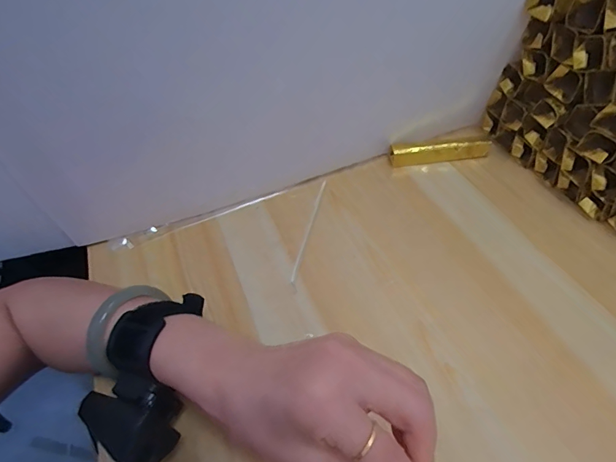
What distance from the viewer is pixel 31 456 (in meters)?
0.966

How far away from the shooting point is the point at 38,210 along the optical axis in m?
0.380

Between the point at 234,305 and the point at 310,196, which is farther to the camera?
the point at 310,196

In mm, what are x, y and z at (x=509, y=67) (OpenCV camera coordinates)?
(217, -176, 423)

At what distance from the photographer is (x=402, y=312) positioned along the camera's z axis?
0.330 meters

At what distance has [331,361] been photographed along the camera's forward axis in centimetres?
17.8

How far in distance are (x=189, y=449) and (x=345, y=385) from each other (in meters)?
0.157

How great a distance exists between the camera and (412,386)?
0.183 meters

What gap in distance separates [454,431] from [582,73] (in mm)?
322

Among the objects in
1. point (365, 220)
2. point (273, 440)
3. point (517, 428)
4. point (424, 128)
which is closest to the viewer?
point (273, 440)

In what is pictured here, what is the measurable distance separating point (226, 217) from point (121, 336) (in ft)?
0.601

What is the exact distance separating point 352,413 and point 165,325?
0.134 metres

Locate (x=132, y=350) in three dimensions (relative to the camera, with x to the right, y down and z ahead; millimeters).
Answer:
(-109, 74, 243)

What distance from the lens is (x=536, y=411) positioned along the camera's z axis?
276 mm

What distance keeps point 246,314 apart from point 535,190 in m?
0.324

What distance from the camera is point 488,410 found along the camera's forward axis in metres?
0.277

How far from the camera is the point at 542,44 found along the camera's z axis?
14.76 inches

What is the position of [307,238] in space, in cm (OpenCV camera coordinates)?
(-0.1, 0.7, 38.3)

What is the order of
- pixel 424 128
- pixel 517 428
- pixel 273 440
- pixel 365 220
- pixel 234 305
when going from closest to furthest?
pixel 273 440 < pixel 517 428 < pixel 234 305 < pixel 365 220 < pixel 424 128

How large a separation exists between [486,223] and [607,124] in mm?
130

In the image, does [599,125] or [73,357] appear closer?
[73,357]

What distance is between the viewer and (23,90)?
270 millimetres

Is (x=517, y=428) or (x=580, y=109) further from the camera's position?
(x=580, y=109)
